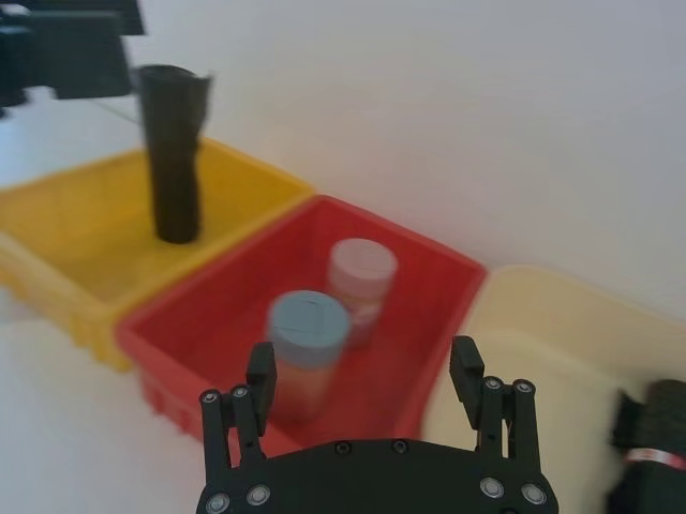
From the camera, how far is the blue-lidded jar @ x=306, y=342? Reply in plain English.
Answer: Roughly 27 centimeters.
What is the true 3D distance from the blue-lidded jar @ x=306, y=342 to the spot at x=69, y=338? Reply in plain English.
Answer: Approximately 21 centimeters.
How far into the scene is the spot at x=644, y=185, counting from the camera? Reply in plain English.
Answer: Around 34 centimeters.
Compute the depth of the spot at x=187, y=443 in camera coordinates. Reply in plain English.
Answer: The depth is 30 centimeters.
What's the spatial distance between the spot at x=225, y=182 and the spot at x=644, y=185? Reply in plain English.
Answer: Close to 42 centimeters.
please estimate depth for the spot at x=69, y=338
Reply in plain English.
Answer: I'd estimate 34 centimeters.
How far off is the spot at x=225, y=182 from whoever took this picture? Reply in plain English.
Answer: Looks like 51 centimeters.
